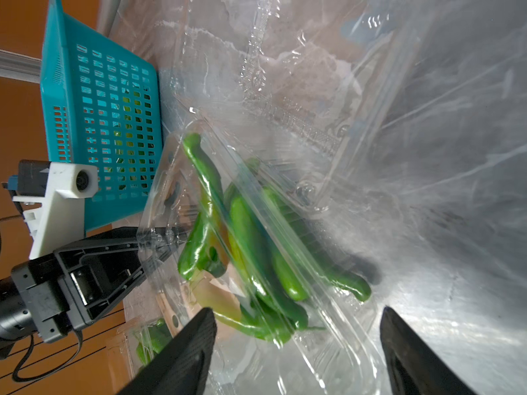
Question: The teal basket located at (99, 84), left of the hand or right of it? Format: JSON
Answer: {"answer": "left"}

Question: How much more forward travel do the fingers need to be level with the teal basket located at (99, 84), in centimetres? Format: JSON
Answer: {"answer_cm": 22}

